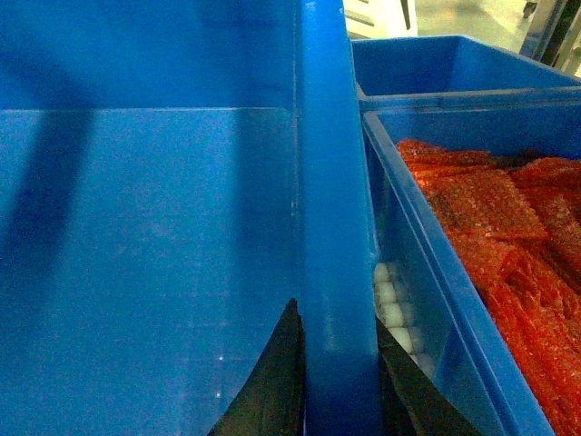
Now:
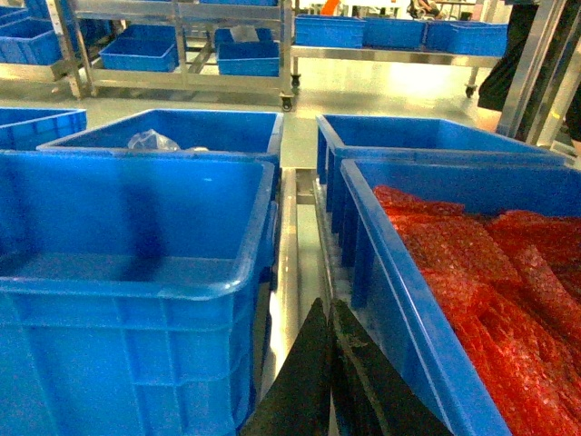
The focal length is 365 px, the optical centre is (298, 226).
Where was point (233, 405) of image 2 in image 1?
hidden
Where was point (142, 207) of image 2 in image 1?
hidden
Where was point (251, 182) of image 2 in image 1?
hidden
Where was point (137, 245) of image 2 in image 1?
hidden
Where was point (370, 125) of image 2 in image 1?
[383, 51]
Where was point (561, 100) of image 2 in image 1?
out of view
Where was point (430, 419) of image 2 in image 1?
on the gripper
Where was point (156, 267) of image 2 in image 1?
hidden
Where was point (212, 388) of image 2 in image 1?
hidden
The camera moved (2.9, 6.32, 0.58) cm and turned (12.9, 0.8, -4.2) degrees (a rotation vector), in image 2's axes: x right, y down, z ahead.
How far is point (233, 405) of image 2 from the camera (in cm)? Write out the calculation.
In image 1: hidden, so can't triangulate
Estimated depth ≈ 27.8 cm
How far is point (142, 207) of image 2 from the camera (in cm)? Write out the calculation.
In image 1: hidden, so can't triangulate
Estimated depth ≈ 54.5 cm
